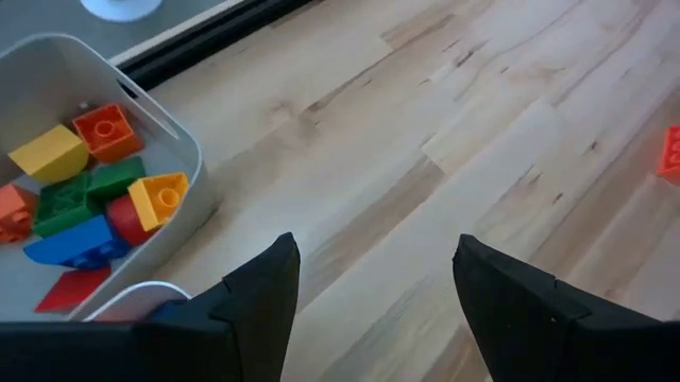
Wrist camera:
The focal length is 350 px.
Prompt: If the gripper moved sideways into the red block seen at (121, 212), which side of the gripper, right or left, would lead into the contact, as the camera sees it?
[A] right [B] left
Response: B

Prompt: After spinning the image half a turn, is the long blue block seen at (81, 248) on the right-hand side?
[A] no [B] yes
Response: B

